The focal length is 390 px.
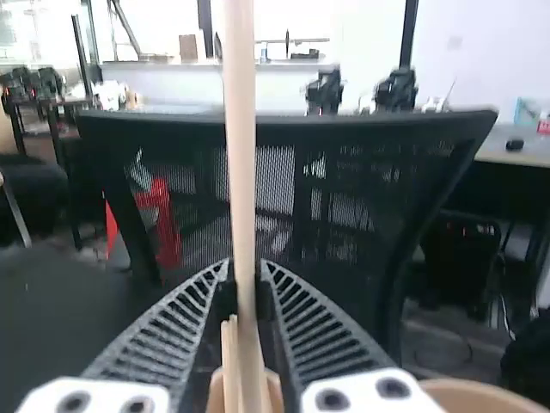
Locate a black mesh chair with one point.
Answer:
(344,181)

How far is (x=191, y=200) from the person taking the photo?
1.495 feet

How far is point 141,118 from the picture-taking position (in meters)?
0.366

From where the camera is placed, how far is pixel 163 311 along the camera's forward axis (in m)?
0.100

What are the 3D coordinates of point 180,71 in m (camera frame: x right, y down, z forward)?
(-0.583, -0.834, 2.530)

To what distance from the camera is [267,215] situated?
0.464 m

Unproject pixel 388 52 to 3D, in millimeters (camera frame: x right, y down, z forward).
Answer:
(602, -751, 1989)

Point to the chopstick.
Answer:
[239,155]

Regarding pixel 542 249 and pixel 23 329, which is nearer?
pixel 23 329

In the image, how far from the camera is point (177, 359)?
8.5 cm

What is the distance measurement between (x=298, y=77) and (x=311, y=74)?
7.8 centimetres

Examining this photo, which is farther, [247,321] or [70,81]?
[70,81]

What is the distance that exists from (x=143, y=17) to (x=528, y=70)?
7.452 ft

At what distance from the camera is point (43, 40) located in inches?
98.34

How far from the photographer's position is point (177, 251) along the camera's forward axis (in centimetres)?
51.4

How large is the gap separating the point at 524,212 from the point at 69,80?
239.3cm

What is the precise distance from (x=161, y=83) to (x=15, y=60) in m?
0.909

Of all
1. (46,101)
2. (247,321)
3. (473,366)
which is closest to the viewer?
(247,321)

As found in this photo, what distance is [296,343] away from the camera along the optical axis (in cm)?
9.1
